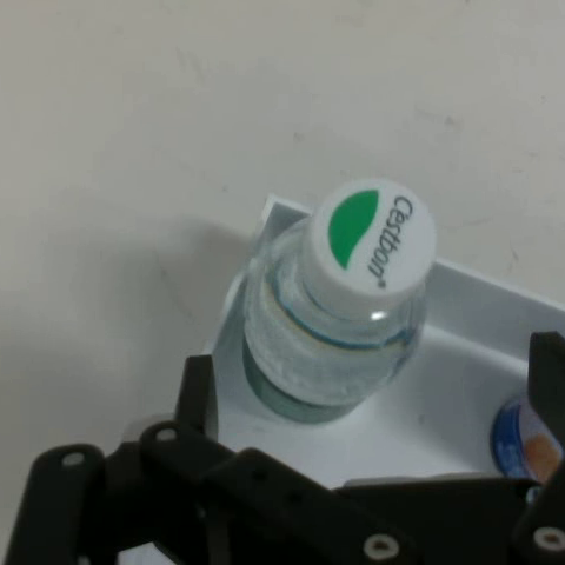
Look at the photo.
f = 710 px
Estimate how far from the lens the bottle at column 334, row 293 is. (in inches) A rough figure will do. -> 7 in
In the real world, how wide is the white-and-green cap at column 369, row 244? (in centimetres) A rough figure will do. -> 4 cm
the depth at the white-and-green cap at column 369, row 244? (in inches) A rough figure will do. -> 7 in
